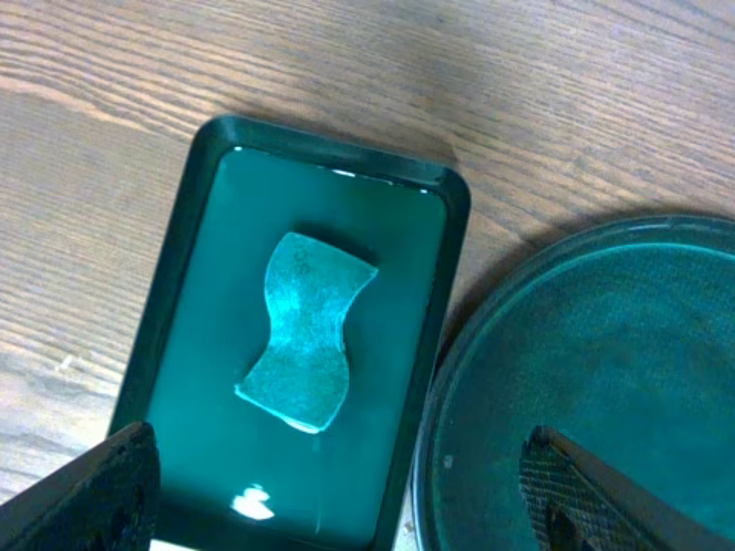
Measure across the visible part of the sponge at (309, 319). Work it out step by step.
Physical size ≈ 11.5 cm
Opposite edges: (283, 421), (329, 246)
Size in pixels = √((329 − 283)² + (421 − 246)²) = 181 px
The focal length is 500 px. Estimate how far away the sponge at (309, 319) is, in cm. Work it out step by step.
Depth = focal length × physical size / size in pixels = 500 × 11.5 / 181 = 31.8 cm
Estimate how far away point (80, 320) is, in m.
0.355
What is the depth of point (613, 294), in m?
0.352
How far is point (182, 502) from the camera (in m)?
0.338
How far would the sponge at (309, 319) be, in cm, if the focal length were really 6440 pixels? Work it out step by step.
Depth = focal length × physical size / size in pixels = 6440 × 11.5 / 181 = 409.2 cm
